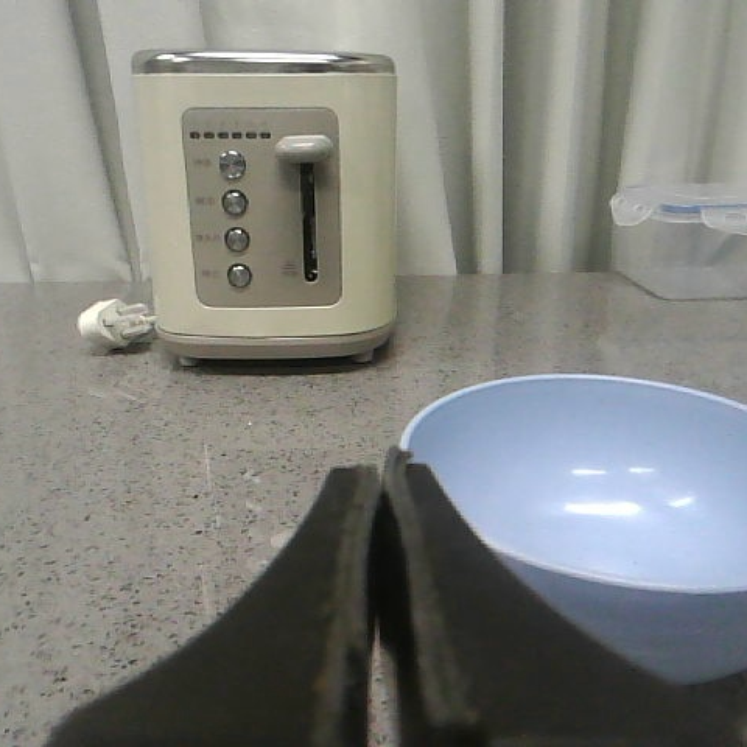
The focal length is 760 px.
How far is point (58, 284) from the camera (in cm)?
67.4
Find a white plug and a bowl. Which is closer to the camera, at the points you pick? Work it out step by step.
White plug: pixel (112, 322), depth ≈ 48.6 cm
Bowl: pixel (690, 528), depth ≈ 27.7 cm
Comparison: 27.7 < 48.6
Closer: bowl
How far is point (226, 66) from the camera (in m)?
0.398
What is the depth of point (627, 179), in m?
0.695
